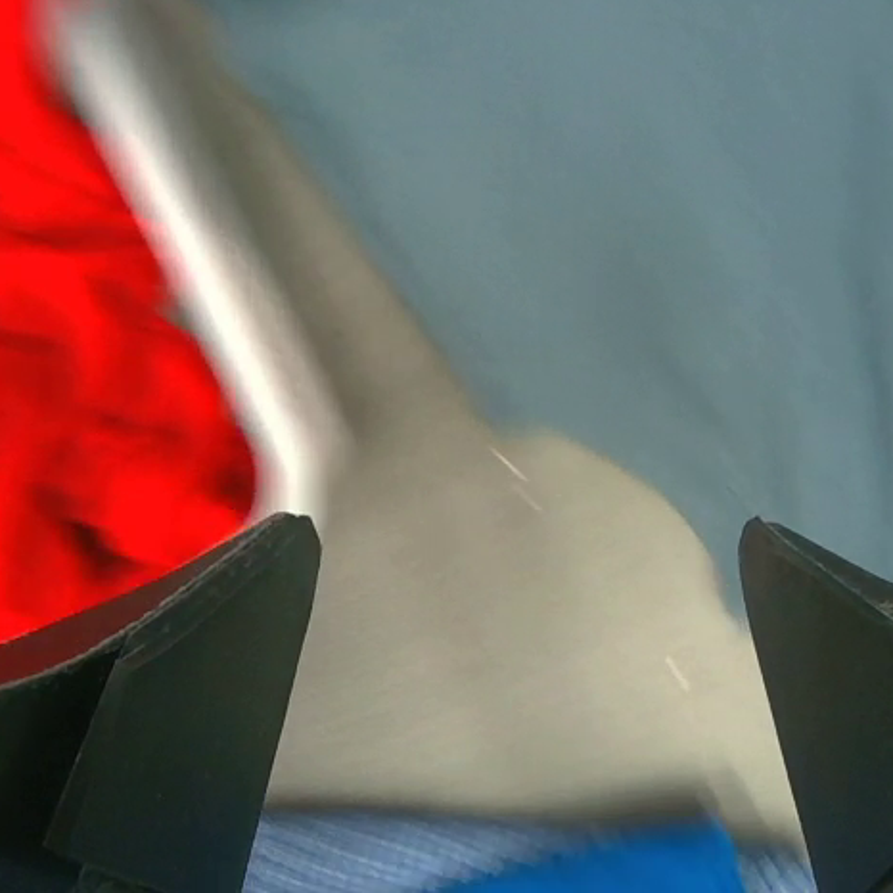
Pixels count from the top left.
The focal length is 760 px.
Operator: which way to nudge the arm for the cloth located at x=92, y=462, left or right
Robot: left
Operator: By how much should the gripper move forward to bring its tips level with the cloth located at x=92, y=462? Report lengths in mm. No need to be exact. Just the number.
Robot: 99
